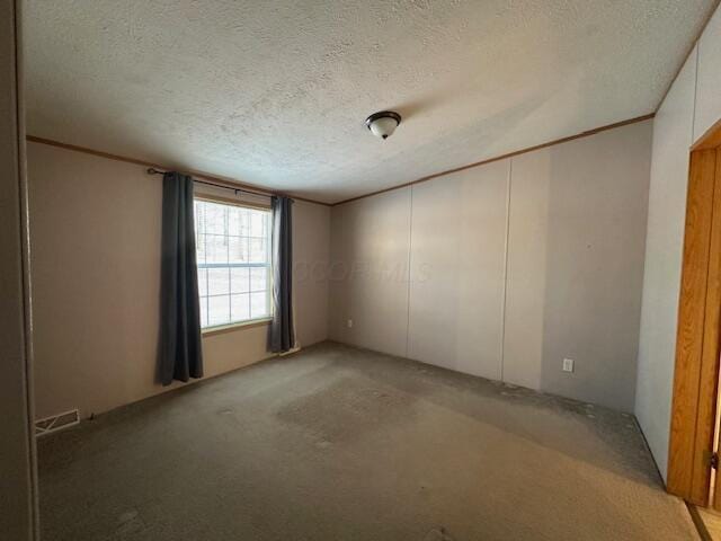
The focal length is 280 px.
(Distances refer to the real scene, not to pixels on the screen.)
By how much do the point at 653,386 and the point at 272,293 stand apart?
370 cm

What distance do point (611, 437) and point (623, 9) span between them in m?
2.59

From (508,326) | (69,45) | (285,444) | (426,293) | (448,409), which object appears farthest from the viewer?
(426,293)

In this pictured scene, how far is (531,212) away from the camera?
280cm

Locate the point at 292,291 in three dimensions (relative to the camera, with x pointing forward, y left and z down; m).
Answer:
(3.95, 0.95, 0.29)

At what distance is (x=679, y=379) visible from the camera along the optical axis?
60.4 inches

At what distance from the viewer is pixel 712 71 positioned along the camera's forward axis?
1.32m

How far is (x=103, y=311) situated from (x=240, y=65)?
231 centimetres

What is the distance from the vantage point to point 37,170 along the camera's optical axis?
2.11 metres

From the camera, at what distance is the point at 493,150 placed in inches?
110

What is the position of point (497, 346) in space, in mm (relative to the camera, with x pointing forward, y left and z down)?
(3010, -1448, 804)

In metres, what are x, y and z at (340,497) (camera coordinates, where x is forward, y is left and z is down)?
(1.55, 0.11, 1.24)

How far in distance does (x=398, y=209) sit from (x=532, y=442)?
111 inches

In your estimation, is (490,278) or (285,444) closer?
(285,444)

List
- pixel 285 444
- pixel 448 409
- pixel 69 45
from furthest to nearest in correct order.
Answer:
pixel 448 409 → pixel 285 444 → pixel 69 45

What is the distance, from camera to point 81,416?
2293mm

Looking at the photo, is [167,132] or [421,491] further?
[167,132]

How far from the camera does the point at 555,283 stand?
2680 mm

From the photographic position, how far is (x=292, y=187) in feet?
11.9

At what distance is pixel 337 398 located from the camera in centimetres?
266

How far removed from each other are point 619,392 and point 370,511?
7.70ft

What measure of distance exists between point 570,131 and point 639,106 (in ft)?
1.42

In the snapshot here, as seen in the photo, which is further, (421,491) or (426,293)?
(426,293)
